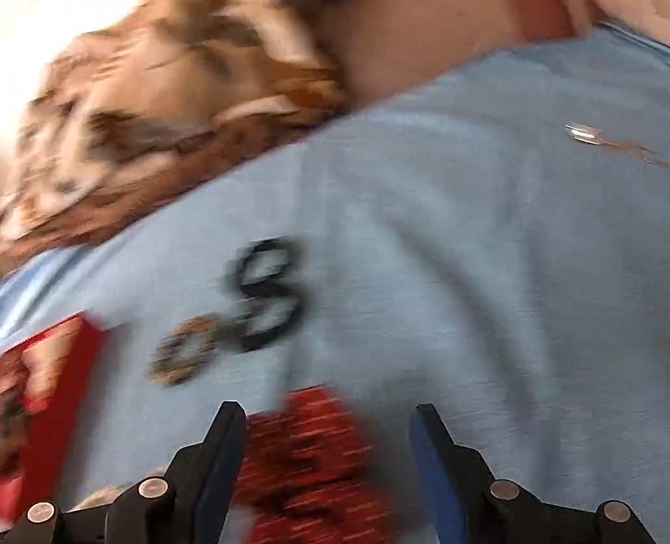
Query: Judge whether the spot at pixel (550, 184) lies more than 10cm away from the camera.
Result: yes
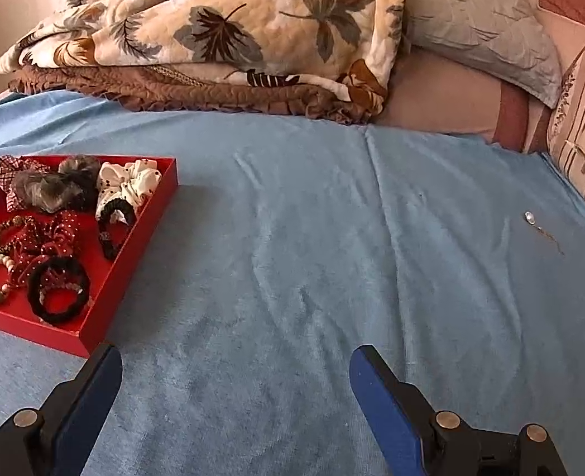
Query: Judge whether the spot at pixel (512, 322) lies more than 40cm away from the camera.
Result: no
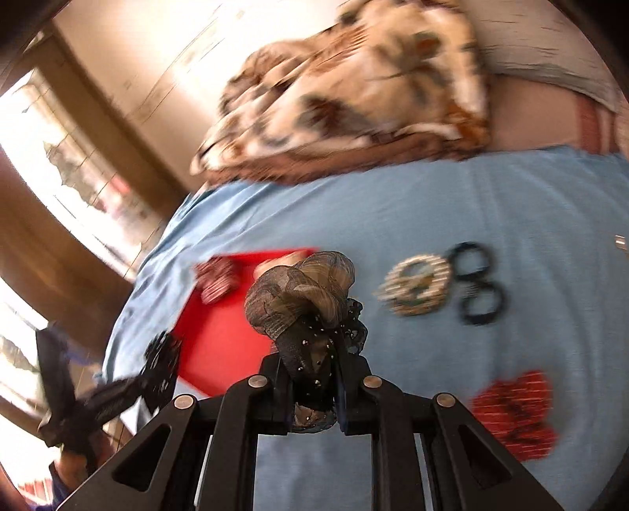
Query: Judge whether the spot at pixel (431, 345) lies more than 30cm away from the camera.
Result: no
